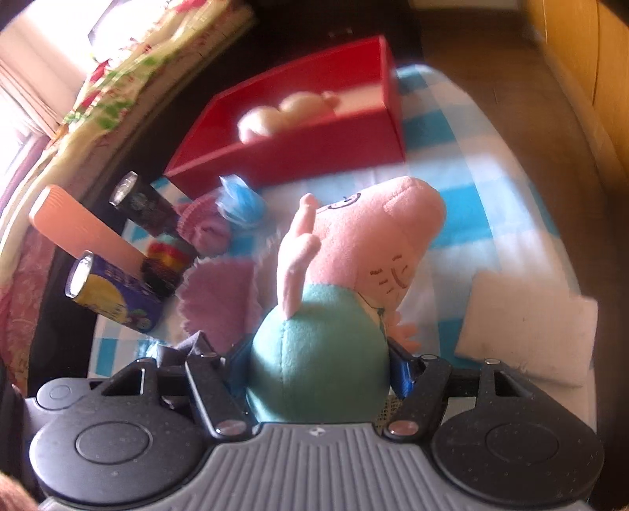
<question>I'd like to know the distance between the pink pig plush @ <354, 251> and the point at <472, 144>.</question>
<answer>20.4 cm</answer>
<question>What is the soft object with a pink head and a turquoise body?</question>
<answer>It is a plush pig toy.</answer>
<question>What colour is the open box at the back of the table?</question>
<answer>The open box is red.</answer>
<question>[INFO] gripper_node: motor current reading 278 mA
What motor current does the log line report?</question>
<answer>278 mA</answer>
<question>What's the distance from my viewpoint to the orange ribbed tube @ <82, 232>?</question>
<answer>25.0 cm</answer>
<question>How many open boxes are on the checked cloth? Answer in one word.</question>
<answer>One</answer>
